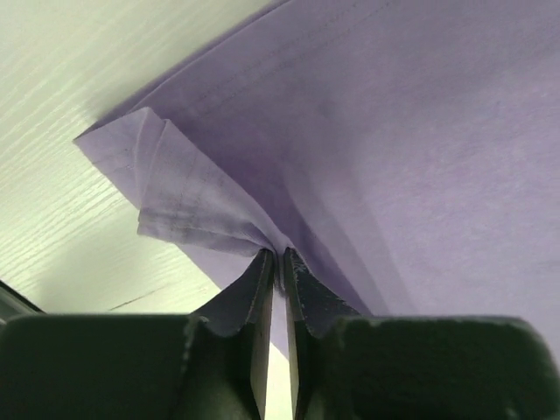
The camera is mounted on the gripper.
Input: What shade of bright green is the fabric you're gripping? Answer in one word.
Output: Purple
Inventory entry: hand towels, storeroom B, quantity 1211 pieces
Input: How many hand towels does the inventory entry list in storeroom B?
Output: The entry lists 1211 pieces.
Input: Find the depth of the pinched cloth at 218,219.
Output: 16.5 centimeters.
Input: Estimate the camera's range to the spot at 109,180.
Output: 17.7 centimeters.
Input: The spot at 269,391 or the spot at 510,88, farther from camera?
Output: The spot at 269,391.
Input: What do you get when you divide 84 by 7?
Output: 84 divided by 7 is 12.
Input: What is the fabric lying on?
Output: The fabric is lying on a pale, cream-coloured surface.
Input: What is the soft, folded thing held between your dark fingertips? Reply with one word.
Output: Cloth
